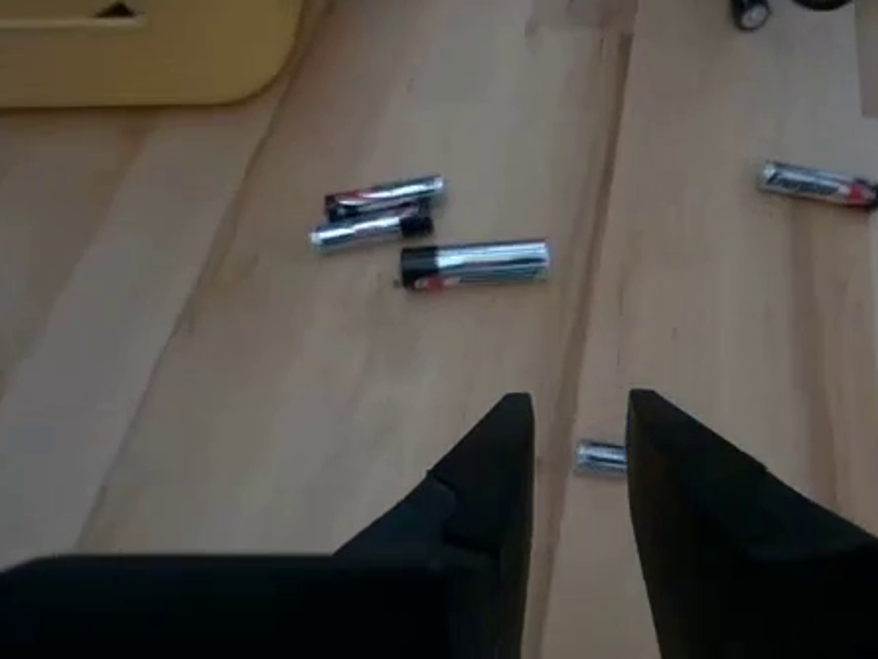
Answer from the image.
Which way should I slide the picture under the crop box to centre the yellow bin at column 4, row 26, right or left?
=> right
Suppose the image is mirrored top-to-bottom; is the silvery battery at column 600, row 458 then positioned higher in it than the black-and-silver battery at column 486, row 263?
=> yes
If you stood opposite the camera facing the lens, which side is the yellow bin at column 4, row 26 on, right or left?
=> right
